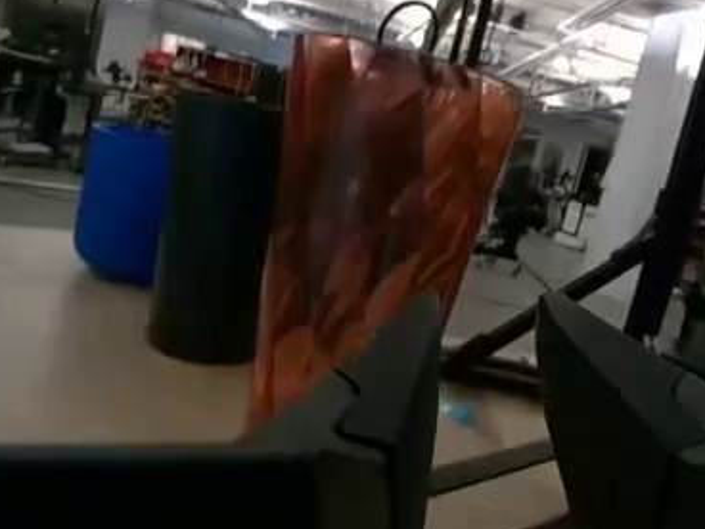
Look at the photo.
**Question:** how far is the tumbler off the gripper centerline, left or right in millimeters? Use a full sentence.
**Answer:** The left-right offset of the tumbler with respect to the end effector is 30 millimeters to the left.

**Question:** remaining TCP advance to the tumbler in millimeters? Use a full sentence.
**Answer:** For the fingertips to be even with the tumbler, the arm must advance 97 millimeters.

